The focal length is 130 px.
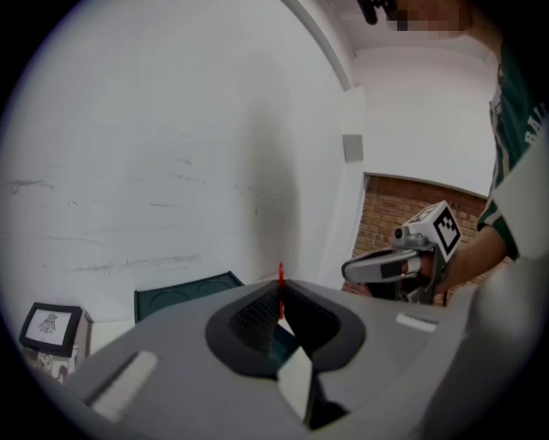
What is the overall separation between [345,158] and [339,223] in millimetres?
518

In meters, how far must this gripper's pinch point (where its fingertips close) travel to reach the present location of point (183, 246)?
0.24

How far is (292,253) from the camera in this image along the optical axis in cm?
58.4

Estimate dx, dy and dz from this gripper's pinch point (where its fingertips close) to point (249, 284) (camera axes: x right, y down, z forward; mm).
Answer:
(-97, 168, 294)

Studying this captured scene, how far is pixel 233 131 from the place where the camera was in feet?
0.88

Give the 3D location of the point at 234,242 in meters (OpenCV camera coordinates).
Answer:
(-0.111, 0.066, 0.337)

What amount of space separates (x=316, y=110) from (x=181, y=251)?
0.75 metres

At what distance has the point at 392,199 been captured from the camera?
833mm

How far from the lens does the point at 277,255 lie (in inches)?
19.58

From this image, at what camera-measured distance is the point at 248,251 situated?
380 millimetres

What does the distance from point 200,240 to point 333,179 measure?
0.82 metres

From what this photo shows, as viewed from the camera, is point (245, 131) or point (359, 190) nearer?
point (245, 131)

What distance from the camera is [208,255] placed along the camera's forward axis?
285mm

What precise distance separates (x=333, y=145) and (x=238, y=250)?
797mm

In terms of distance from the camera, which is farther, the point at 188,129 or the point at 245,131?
the point at 245,131

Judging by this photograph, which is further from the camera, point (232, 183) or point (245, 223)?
point (245, 223)

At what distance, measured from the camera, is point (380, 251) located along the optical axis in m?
0.19

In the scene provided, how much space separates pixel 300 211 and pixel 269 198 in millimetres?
204

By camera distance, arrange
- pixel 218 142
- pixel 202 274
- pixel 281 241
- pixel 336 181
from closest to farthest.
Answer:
1. pixel 218 142
2. pixel 202 274
3. pixel 281 241
4. pixel 336 181

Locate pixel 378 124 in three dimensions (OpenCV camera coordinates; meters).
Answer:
(0.812, -0.744, 0.721)

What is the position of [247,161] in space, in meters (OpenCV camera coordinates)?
(-0.074, -0.147, 0.317)

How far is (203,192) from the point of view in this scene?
252 mm

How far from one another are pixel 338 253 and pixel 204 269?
0.94 meters

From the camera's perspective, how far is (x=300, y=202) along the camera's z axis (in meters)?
0.54

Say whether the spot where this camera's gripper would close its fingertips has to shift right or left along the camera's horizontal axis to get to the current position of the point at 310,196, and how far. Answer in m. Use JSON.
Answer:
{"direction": "right", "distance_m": 0.154}

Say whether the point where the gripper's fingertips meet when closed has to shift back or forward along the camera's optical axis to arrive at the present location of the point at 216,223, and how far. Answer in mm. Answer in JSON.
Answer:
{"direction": "forward", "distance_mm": 179}

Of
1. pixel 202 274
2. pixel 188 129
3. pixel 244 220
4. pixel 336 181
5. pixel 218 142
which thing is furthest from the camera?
pixel 336 181
